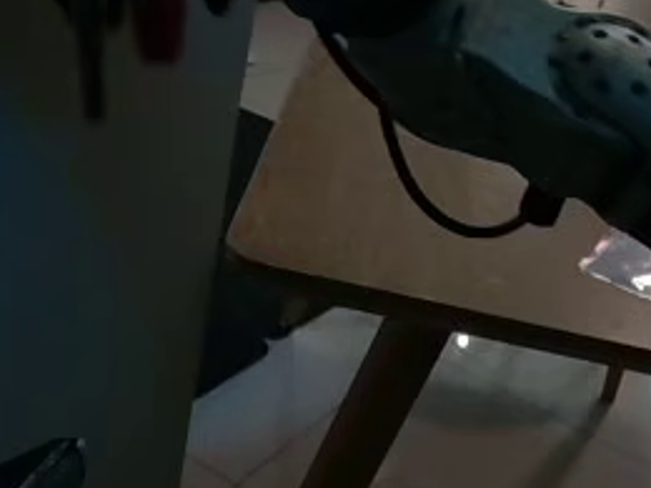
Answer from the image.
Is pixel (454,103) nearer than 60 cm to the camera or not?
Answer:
Yep
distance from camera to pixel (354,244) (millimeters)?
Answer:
About 607 mm.
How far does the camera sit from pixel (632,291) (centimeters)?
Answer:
About 63.1 cm.
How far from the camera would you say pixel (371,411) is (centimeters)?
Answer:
Approximately 65.8 cm.
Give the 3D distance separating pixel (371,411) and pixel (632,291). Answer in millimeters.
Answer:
Just about 183 mm.
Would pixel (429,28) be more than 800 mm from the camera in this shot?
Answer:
Nope
